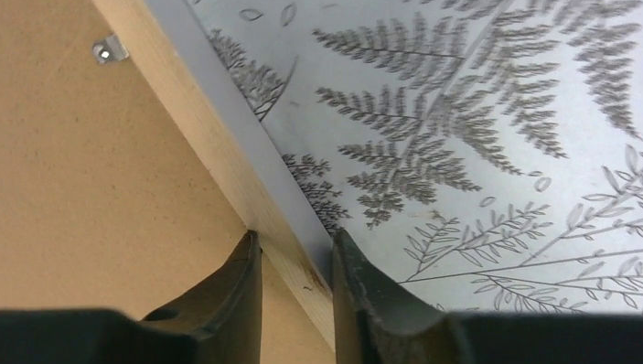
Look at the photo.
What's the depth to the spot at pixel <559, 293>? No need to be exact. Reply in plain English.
Looking through the camera, the spot at pixel <559, 293> is about 14 centimeters away.
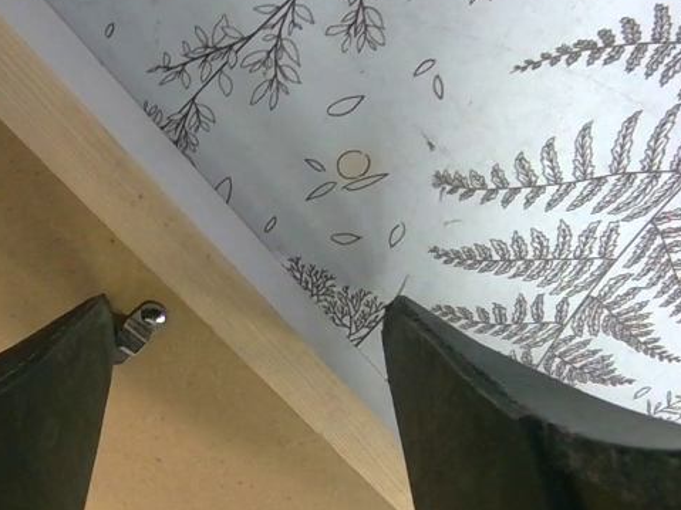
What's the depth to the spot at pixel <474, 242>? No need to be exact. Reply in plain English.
Looking through the camera, the spot at pixel <474, 242> is about 15 centimeters away.
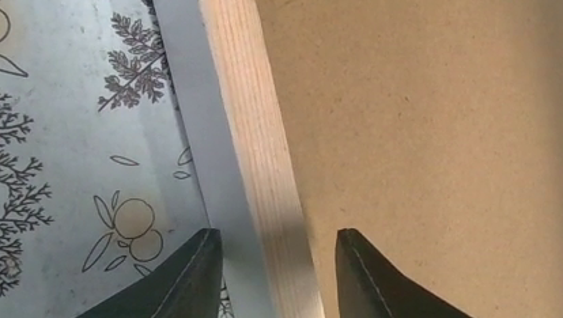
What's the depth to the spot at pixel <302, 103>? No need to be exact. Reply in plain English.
Looking through the camera, the spot at pixel <302, 103> is about 16 centimeters away.
